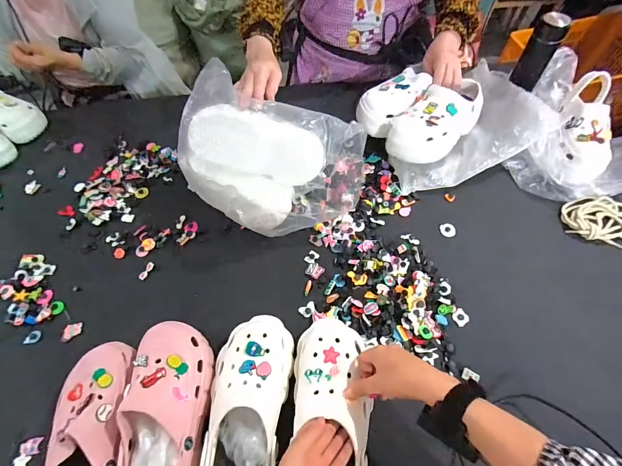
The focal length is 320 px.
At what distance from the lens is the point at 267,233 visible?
613 mm

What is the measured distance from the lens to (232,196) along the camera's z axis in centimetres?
54.2

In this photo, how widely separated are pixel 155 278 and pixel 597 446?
0.75 metres

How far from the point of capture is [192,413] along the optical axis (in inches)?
17.92

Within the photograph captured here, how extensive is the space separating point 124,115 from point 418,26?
942 mm

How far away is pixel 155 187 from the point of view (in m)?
0.74

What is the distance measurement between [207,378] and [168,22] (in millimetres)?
2303

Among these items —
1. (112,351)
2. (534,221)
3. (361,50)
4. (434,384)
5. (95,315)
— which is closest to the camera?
(434,384)

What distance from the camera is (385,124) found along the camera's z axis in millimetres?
655

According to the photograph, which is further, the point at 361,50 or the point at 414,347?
the point at 361,50

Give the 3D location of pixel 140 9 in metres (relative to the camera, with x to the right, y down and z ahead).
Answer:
(-0.999, -1.313, 1.871)

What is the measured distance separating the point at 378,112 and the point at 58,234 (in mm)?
731

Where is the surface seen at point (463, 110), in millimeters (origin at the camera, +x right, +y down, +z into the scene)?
(304, -243, 634)

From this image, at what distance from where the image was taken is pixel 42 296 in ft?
2.01

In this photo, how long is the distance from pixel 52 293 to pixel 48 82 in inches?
32.44

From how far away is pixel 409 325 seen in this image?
55.2 cm

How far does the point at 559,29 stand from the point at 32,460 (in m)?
1.23

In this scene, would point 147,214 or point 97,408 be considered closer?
point 97,408

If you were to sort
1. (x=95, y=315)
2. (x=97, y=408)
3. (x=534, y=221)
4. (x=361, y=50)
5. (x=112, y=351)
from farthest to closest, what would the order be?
(x=361, y=50), (x=534, y=221), (x=95, y=315), (x=112, y=351), (x=97, y=408)

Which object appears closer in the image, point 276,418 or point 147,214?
point 276,418

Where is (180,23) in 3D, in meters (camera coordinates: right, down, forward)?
(-0.738, -1.184, 1.799)

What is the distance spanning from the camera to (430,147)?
61.6 centimetres

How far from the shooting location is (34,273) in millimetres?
630
